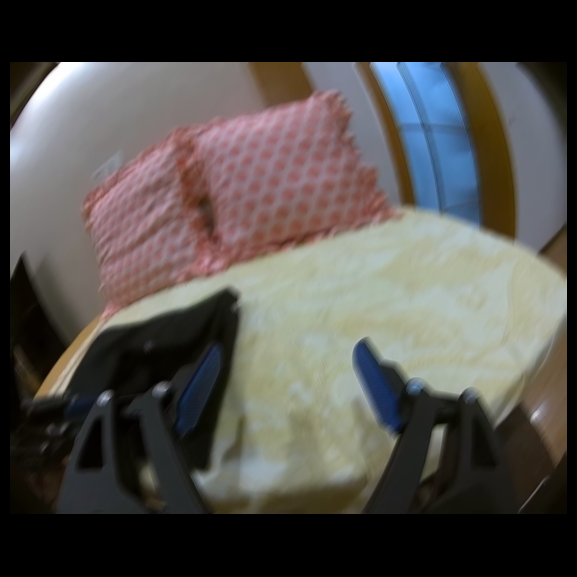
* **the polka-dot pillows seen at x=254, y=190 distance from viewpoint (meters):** 0.444
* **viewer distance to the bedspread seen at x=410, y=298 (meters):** 0.205
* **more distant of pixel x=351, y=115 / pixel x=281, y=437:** pixel x=351, y=115
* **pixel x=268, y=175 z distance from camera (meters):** 0.431
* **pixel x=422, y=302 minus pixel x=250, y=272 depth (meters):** -0.233
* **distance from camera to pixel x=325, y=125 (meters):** 0.406
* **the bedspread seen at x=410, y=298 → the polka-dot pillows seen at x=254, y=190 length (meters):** 0.392
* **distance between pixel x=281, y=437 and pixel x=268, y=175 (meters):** 0.472
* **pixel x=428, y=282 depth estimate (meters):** 0.215
